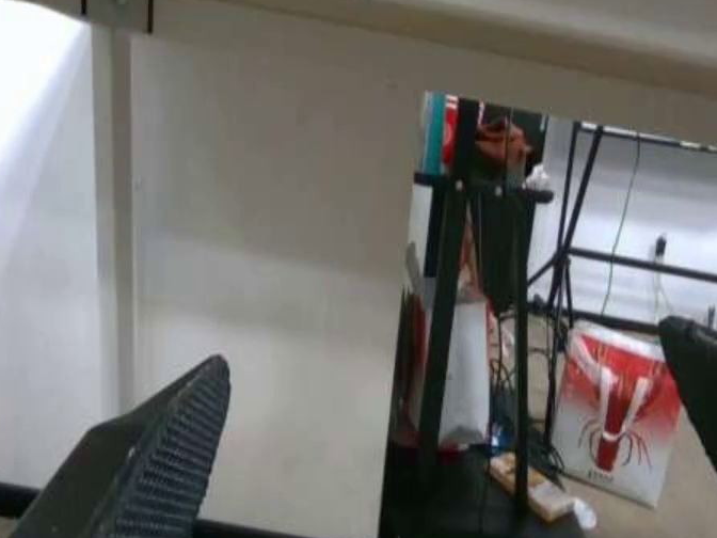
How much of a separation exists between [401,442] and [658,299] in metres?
2.298

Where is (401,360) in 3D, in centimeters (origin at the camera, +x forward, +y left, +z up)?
(115.8, -9.9, -15.6)

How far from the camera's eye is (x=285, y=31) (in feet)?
2.264

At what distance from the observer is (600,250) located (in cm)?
284.6

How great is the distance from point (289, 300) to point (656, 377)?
3.088ft

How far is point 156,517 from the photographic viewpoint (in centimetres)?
8.3

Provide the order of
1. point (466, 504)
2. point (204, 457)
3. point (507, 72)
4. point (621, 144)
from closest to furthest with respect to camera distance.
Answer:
point (204, 457) < point (507, 72) < point (466, 504) < point (621, 144)

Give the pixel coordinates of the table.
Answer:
(525,16)

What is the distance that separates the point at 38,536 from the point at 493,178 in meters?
0.940

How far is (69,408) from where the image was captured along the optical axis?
94.4cm

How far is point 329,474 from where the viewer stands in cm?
91.3

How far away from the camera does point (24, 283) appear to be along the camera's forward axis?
0.915 meters

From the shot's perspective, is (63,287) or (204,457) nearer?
(204,457)

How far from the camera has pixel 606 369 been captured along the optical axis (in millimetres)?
1278

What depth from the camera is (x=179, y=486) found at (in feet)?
0.298

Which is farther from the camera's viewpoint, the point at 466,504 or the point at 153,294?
the point at 466,504

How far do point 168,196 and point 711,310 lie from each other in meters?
2.991

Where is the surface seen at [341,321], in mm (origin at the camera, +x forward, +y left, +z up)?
(871, 25, -68)
